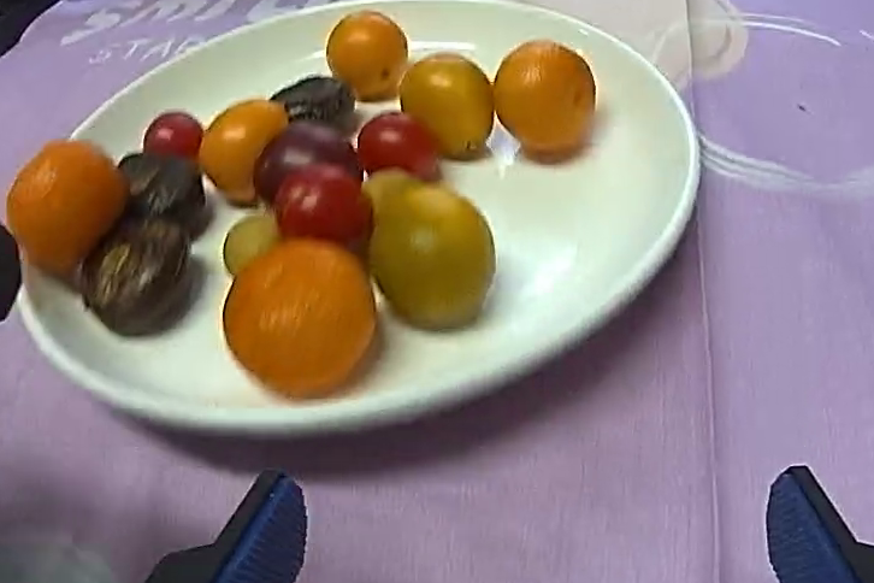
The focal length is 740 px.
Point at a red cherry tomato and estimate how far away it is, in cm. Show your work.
Location: (390, 140)
Opposite edges: (356, 139), (438, 149)
Apparent span = sqrt((438 - 356)^2 + (149 - 139)^2) = 83 px
Real span ≈ 3.0 cm
Distance = focal length * real span / apparent span = 740 * 3.0 / 83 = 26.7 cm
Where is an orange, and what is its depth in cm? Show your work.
Location: (296, 314)
Opposite edges: (253, 374), (352, 255)
Apparent span = sqrt((352 - 253)^2 + (374 - 255)^2) = 155 px
Real span ≈ 4.3 cm
Distance = focal length * real span / apparent span = 740 * 4.3 / 155 = 20.5 cm
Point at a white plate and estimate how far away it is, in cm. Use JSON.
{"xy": [584, 233], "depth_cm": 25.3}
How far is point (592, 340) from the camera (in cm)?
22.6
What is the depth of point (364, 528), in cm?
18.5
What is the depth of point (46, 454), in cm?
19.6
